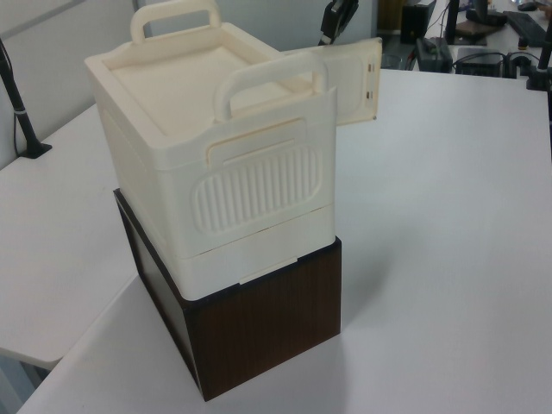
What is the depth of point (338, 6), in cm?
86.0
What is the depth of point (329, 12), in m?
0.86
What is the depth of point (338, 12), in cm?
85.4
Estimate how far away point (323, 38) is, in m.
0.93
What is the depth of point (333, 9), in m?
0.86
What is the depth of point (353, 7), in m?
0.88
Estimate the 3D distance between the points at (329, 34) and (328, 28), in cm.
1.0
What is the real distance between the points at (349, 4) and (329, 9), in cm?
4.8
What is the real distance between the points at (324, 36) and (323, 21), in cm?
4.2
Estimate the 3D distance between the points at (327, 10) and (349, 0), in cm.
4.5
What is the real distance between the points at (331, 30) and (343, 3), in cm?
5.3
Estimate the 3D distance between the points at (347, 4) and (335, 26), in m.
0.04
